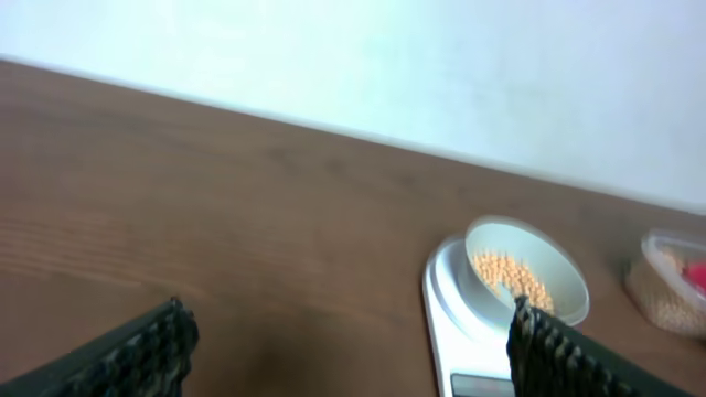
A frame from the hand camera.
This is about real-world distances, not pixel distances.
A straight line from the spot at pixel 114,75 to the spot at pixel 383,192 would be 17.6 inches long.
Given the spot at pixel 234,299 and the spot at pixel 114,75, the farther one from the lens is the spot at pixel 114,75.
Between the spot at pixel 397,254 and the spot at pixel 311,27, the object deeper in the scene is the spot at pixel 311,27.
